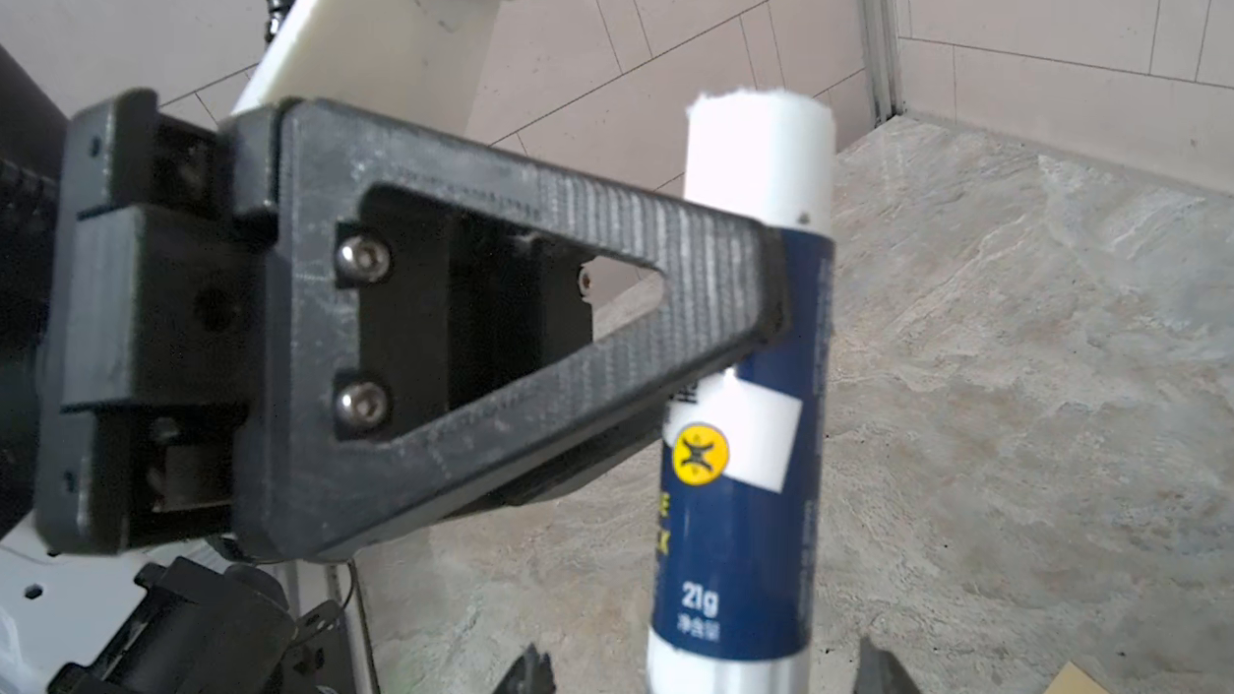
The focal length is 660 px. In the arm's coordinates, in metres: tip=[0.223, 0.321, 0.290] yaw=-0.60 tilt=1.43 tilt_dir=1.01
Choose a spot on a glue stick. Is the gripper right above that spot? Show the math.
Glue stick: at (742, 455)
Going straight down, the gripper lands at: (693, 693)
Error right in the picture ≈ 0.013 m
Error up in the picture ≈ 0.018 m
Picture right, in the arm's axes = (cos(yaw), sin(yaw)) = (cos(-0.60), sin(-0.60)) = (0.825, -0.565)
Picture up, in the arm's axes = (-sin(yaw), cos(yaw)) = (0.565, 0.825)
Move = error right × picture right + error up × picture up = 0.013 × (0.825, -0.565) + 0.018 × (0.565, 0.825) = (0.021, 0.008) m
New position = tip + move = (0.223, 0.321) + (0.021, 0.008) = (0.244, 0.329) m
Distance to move = √(0.021² + 0.008²) = 0.022 m
Lined up (within 0.02 m)? 0.022 ≥ 0.02, so no
